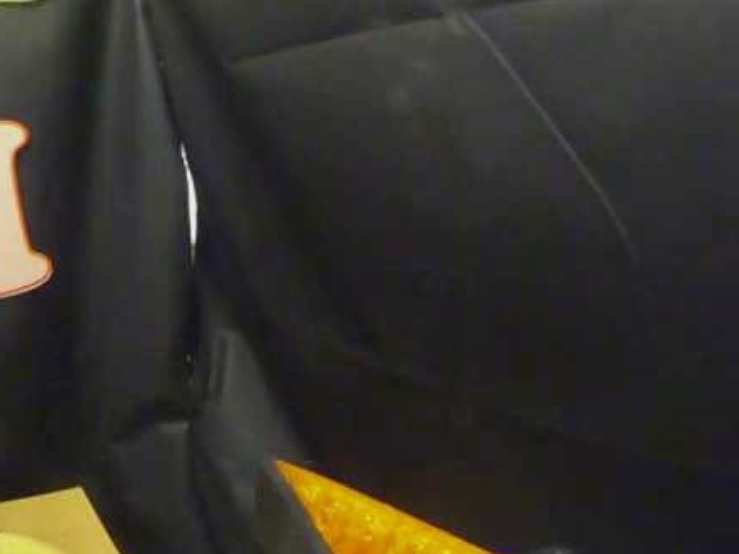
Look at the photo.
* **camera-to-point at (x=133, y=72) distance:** 29 inches.
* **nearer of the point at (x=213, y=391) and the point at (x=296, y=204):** The point at (x=296, y=204).
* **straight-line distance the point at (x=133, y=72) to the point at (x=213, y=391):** 23 inches.
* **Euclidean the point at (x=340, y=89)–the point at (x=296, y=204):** 7 inches.
